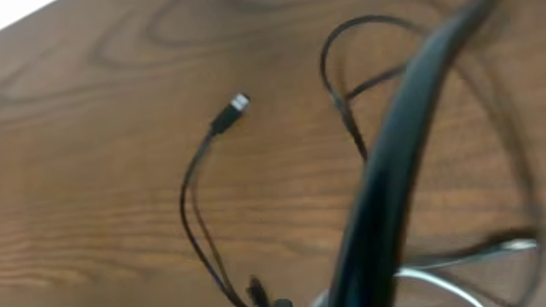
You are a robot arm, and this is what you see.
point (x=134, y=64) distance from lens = 57.0 centimeters
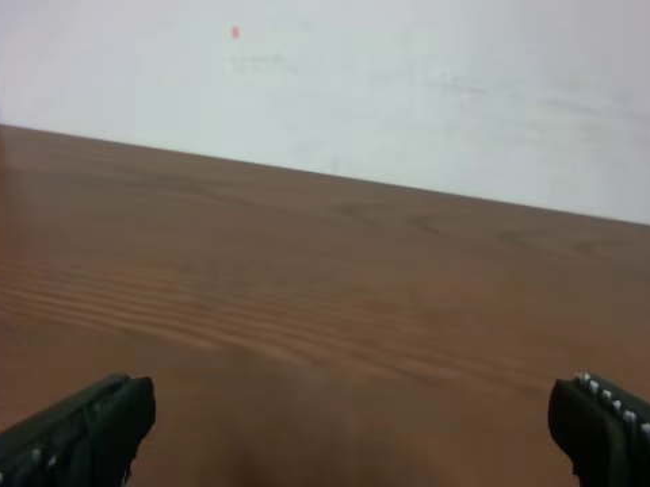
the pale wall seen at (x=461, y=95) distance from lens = 54.3 centimeters
